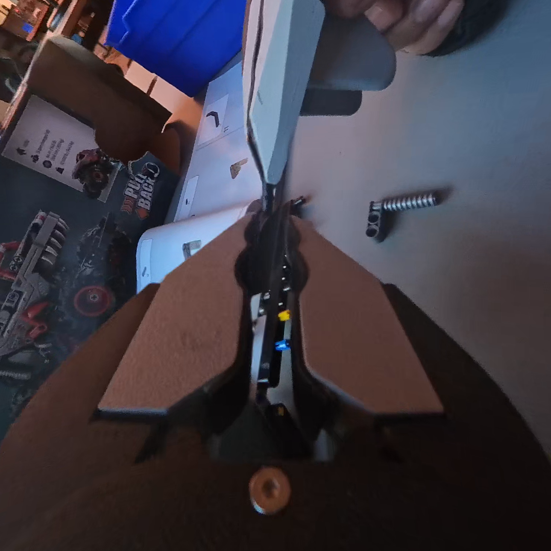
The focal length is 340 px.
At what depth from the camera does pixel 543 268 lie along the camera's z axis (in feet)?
0.44

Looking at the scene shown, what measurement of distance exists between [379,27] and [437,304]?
134mm

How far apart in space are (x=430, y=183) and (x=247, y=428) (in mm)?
147

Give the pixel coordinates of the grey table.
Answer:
(529, 240)

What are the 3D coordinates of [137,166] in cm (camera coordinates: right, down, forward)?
(-12.5, -10.0, 30.4)

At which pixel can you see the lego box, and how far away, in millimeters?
[10,284], 253 millimeters

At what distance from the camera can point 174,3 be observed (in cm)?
30.2

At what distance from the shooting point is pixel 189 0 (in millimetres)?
301

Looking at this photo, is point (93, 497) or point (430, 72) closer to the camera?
point (93, 497)

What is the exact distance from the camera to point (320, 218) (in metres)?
0.21

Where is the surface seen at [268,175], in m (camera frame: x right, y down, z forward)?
(-0.003, -0.040, 0.133)

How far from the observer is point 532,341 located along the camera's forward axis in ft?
0.43

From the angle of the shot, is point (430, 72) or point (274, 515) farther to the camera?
point (430, 72)

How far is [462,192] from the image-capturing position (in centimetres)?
16.0

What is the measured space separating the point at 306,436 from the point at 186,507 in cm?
13.5

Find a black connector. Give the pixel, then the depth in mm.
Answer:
(375, 219), 183 mm

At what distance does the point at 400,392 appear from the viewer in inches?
2.74

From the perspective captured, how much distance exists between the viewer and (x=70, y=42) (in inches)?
12.48

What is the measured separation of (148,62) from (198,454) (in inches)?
15.94
